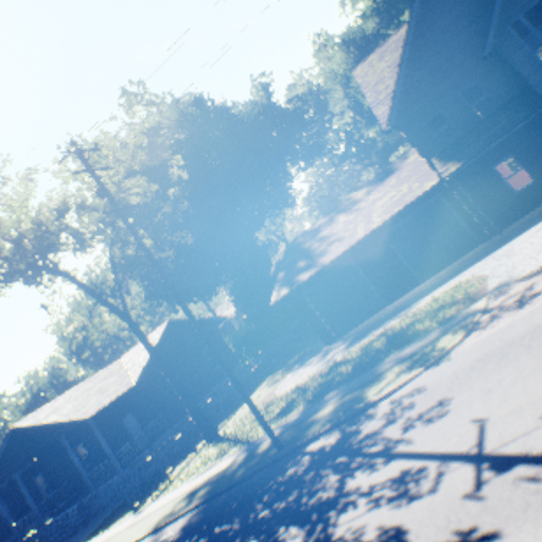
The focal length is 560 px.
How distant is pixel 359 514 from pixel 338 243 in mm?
19465

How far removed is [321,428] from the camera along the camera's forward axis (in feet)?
56.9

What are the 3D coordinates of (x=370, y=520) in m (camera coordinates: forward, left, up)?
(10.55, -1.59, -4.00)

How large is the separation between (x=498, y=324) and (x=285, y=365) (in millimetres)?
21928

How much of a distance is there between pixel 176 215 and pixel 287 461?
57.4ft

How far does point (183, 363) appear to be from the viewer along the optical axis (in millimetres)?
40651

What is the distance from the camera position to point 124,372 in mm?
38839

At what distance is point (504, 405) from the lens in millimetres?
10877

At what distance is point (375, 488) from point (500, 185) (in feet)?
61.5

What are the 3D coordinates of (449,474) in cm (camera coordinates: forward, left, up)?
(1006, -279, -310)

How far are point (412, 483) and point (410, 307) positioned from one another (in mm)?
15121

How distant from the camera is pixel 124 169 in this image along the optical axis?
31.0m

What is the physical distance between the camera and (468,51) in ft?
82.4

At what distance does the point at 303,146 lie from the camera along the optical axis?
63.8 meters

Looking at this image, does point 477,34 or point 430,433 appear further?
point 477,34

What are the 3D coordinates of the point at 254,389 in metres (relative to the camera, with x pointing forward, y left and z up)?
(35.75, 1.19, -6.72)

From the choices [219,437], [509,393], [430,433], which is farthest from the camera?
[219,437]

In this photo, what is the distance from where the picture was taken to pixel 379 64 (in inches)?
1192

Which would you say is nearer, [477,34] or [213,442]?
[477,34]

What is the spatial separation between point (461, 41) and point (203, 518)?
21850 mm

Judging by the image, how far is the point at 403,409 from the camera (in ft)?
47.2

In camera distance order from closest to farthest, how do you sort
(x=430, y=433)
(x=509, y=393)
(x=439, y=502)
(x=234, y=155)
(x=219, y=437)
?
(x=439, y=502)
(x=509, y=393)
(x=430, y=433)
(x=219, y=437)
(x=234, y=155)

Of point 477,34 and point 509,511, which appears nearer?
point 509,511
